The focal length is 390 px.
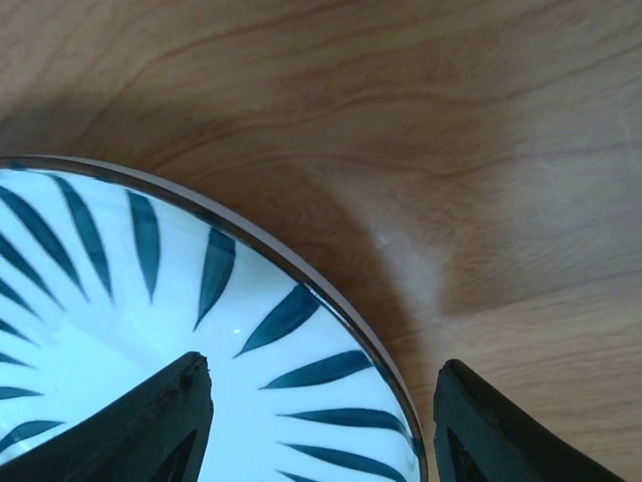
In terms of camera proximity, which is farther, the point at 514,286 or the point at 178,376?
the point at 514,286

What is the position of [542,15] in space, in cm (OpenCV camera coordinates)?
(4.2, -4.2, 7.4)

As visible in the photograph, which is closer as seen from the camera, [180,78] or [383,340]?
[180,78]

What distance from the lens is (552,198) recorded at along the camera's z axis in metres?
0.089

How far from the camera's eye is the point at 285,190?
0.103 meters

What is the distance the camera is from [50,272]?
12.6cm

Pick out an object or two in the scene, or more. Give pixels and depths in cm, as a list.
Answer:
- striped plate (120,321): 13.0 cm

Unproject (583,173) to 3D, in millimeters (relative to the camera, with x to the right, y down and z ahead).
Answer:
(57, -14, 85)

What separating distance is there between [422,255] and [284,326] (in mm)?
44

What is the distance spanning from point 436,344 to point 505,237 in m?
0.039

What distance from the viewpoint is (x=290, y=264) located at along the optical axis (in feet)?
0.296

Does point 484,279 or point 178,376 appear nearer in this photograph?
point 178,376

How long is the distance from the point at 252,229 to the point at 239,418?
82 millimetres

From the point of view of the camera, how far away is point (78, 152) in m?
0.112

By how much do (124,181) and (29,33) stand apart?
0.050 m

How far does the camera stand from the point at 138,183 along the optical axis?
0.089m

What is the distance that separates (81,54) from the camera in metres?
0.098

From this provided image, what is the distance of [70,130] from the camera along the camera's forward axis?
0.359 ft
